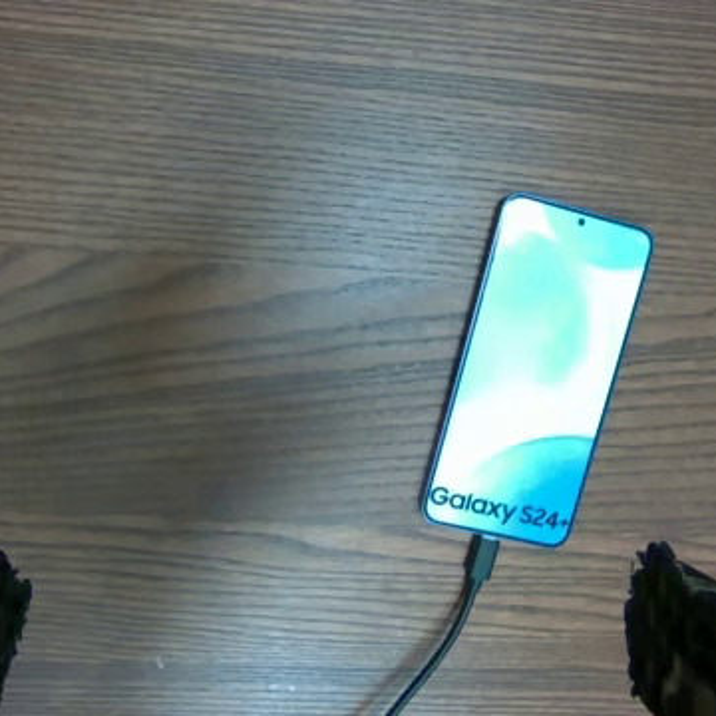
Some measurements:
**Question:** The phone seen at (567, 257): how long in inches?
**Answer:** The overall length of the phone seen at (567, 257) works out to 6.3 in.

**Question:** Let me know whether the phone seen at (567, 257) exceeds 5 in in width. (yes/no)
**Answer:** no

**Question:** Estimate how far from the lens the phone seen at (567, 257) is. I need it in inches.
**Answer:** The range from the camera to the phone seen at (567, 257) is 11.7 in.

